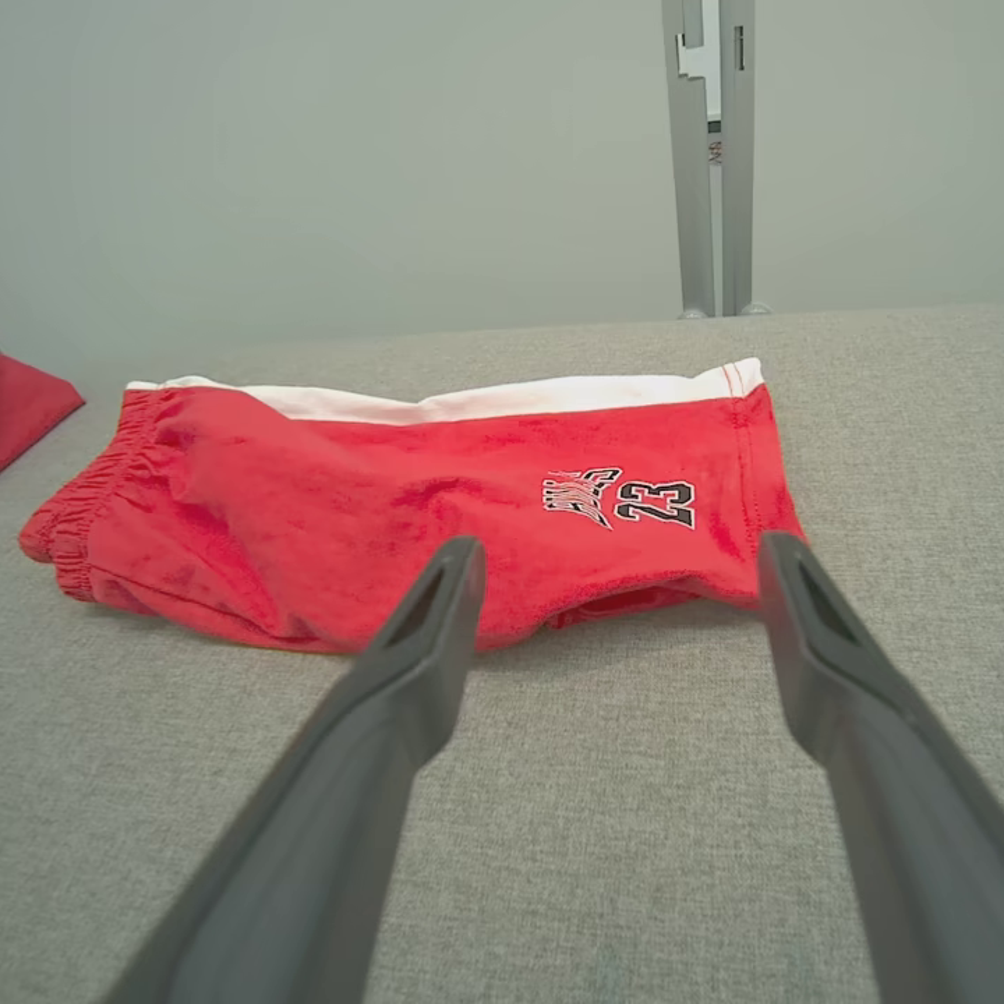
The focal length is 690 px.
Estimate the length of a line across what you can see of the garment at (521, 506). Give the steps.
Physical span: about 31.8 cm
Opposite edges: (29, 521), (790, 498)
Span in pixels = sqrt((790 - 29)^2 + (521 - 498)^2) = 761 px
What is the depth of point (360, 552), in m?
0.249
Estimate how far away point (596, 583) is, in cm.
21.9
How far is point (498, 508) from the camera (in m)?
0.253
